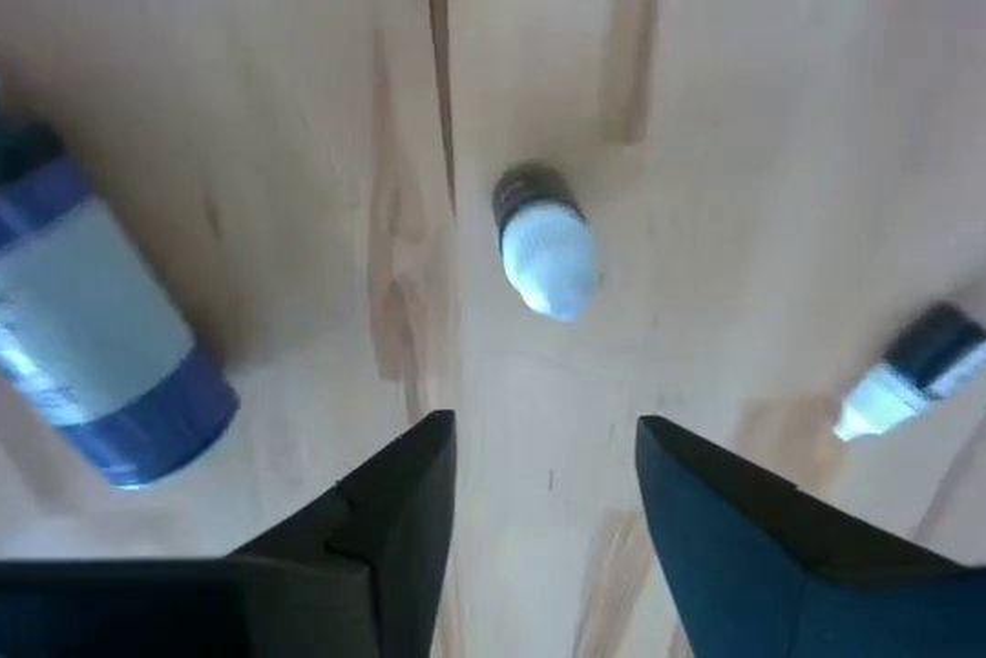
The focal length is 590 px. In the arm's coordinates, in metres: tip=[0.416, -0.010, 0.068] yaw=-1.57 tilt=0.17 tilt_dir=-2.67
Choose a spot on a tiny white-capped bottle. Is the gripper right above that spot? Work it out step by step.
Tiny white-capped bottle: pixel (946, 348)
Where the gripper would land: (510, 281)
Offset right in the picture ≈ 0.130 m
Offset up in the picture ≈ -0.020 m
Picture right, in the arm's axes = (cos(yaw), sin(yaw)) = (cos(-1.57), sin(-1.57)) = (0.001, -1.000)
Picture up, in the arm's axes = (-sin(yaw), cos(yaw)) = (1.000, 0.001)
Move = offset right · picture right + offset up · picture up = 0.130 · (0.001, -1.000) + (-0.020) · (1.000, 0.001) = (-0.020, -0.130) m
New position = tip + move = (0.416, -0.010) + (-0.020, -0.130) = (0.396, -0.140) m
Length of the move = √((-0.020)² + (-0.130)²) = 0.132 m
Lined up (within 0.02 m)? 0.132 ≥ 0.02, so no
